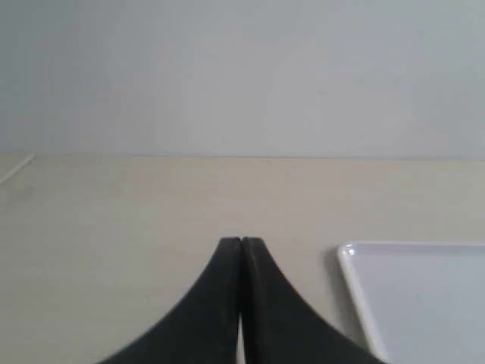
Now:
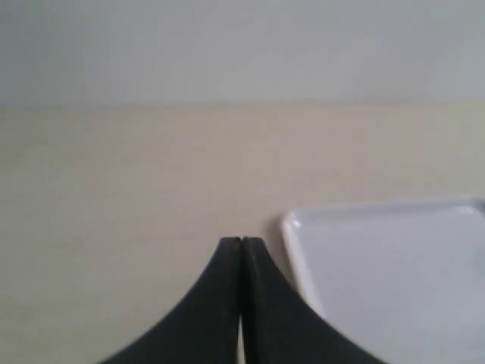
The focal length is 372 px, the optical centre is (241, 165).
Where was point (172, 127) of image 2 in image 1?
[245, 176]
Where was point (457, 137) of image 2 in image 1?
out of view
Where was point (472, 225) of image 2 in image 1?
out of view
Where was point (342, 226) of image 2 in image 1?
[395, 259]
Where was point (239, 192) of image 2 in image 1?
[302, 226]
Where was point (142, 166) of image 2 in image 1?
[220, 201]
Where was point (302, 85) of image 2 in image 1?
[360, 148]
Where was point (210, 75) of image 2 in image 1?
[279, 136]
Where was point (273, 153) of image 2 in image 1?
[332, 200]
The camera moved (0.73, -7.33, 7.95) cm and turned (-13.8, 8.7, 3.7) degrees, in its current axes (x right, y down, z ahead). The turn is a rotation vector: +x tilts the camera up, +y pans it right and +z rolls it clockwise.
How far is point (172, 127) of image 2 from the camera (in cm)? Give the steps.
Same point in image 1: (245, 176)
Lens distortion: small
With the camera's turn undone = (245, 176) rotated by (13.8, -8.7, -3.7) degrees = (185, 86)
Disparity in y = 86 − 127 = -41 px
Pixels from centre = 86 − 165 = -79 px
Depth = (focal length × move down − pixels from centre × move ahead) / disparity = (372 × (-7.33) − (-79) × 7.95) / (-41) = (-2726.76 − (-628.05)) / (-41) = -2098.71 / (-41) = 51.2 cm
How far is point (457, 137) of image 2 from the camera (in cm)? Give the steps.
Same point in image 1: out of view, so can't triangulate
Depth ≈ 53.2 cm
